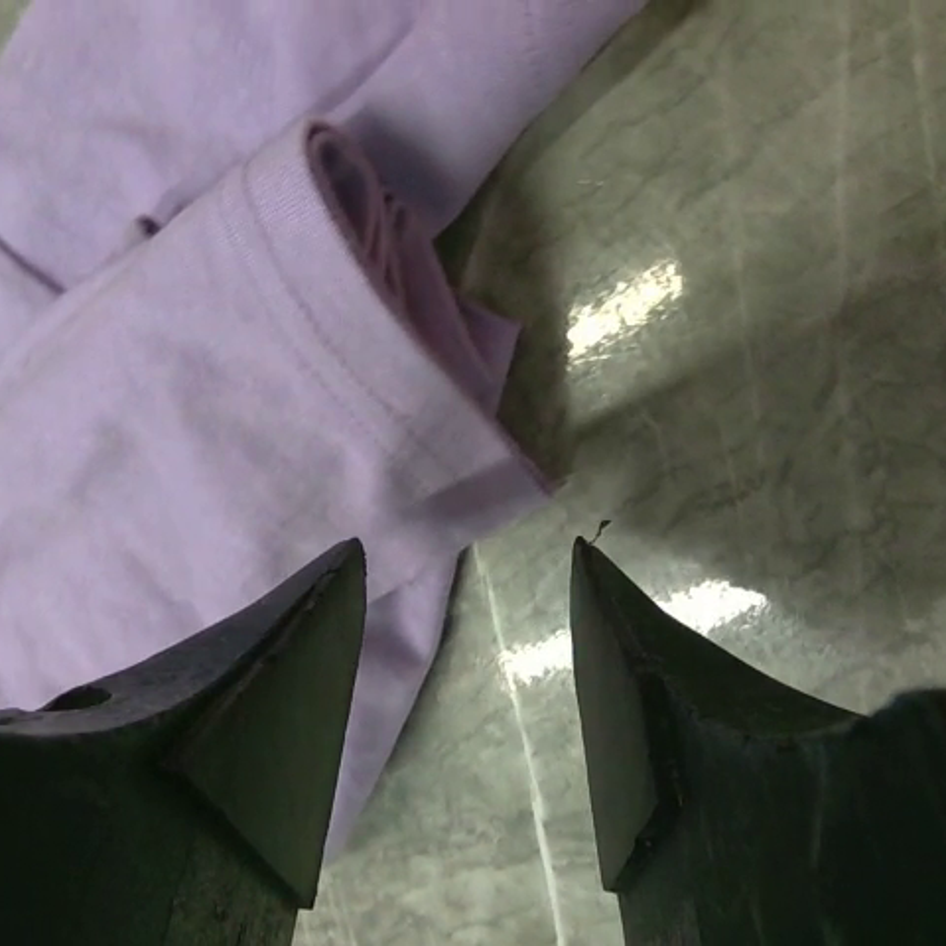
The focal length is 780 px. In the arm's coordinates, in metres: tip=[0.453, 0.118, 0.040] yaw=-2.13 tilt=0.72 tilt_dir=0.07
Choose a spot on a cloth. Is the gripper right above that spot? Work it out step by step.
Cloth: at (142, 422)
Where the gripper would land: (503, 536)
Error right in the image: about -0.057 m
Error up in the image: about 0.027 m
Image right, in the arm's axes = (cos(yaw), sin(yaw)) = (cos(-2.13), sin(-2.13)) = (-0.531, -0.848)
Image up, in the arm's axes = (-sin(yaw), cos(yaw)) = (0.848, -0.531)
Move = error right * image right + error up * image up = -0.057 * (-0.531, -0.848) + 0.027 * (0.848, -0.531) = (0.053, 0.034) m
New position = tip + move = (0.453, 0.118) + (0.053, 0.034) = (0.506, 0.152) m
Distance to move = sqrt(0.053^2 + 0.034^2) = 0.063 m
Lined up (within 0.02 m)? 0.063 >= 0.02, so no
